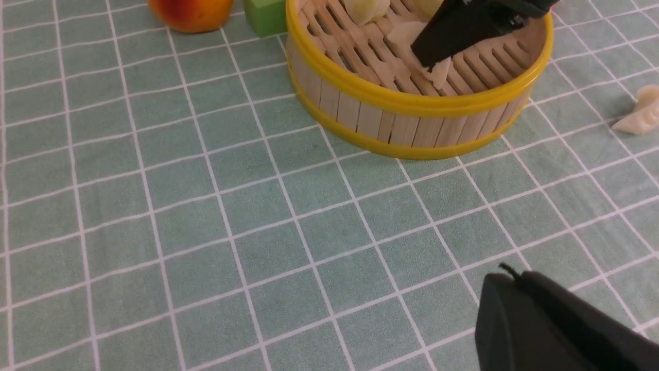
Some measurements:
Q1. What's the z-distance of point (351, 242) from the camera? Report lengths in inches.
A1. ~13.2 inches

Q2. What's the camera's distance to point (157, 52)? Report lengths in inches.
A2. ~16.8 inches

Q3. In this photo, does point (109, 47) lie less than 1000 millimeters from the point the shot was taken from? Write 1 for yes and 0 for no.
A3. 1

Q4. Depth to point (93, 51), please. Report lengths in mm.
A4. ~424 millimeters

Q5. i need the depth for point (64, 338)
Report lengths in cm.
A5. ~28.8 centimeters

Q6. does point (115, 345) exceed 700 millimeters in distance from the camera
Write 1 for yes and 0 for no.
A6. 0

